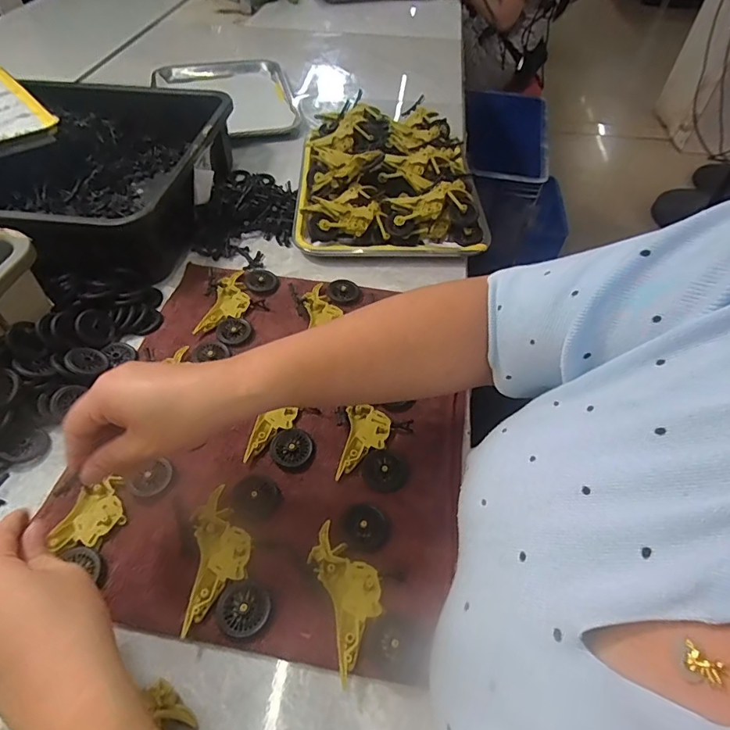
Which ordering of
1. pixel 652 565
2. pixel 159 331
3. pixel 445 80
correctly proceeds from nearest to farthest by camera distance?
pixel 652 565 → pixel 159 331 → pixel 445 80

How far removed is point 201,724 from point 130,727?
10.7 cm

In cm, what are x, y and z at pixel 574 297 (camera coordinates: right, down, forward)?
(12.7, -4.1, 28.1)

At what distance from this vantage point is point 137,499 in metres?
0.381

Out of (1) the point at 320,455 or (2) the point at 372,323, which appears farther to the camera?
(1) the point at 320,455

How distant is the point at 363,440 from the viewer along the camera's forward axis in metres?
0.422

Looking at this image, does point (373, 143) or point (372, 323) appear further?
point (373, 143)

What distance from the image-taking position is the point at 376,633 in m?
0.322

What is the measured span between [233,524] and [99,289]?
0.314m

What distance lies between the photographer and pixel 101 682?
0.218 meters

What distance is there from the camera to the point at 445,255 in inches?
23.46

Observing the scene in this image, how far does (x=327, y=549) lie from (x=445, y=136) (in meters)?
0.689

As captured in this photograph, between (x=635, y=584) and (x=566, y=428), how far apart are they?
88mm

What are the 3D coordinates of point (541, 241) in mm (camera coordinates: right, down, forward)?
(585, -411, 1529)

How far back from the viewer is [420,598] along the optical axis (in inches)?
13.25

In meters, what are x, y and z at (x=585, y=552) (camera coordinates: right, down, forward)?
(0.103, 0.088, 0.215)

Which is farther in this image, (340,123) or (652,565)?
(340,123)

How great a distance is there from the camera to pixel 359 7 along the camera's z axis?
142.0cm

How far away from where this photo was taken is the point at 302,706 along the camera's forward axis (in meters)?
0.305

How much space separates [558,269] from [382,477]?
0.218 metres

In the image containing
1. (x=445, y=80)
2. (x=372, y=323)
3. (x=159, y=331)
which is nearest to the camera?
(x=372, y=323)

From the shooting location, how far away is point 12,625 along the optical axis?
221 millimetres

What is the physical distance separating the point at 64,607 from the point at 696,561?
287 millimetres
